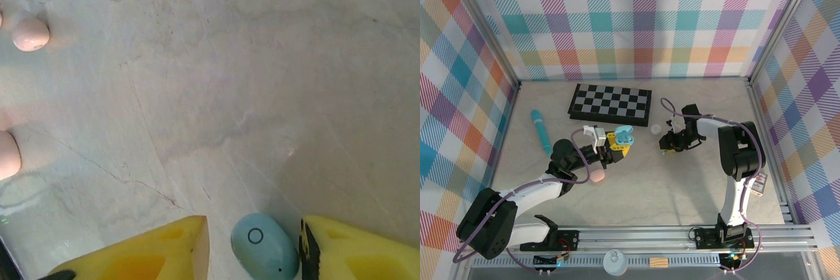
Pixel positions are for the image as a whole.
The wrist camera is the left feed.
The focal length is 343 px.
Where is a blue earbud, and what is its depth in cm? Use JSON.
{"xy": [263, 251], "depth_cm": 9.0}
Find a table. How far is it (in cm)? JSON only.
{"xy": [323, 70], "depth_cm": 7.9}
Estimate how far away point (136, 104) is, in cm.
13.7
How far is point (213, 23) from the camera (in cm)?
9.9
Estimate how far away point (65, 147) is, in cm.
20.1
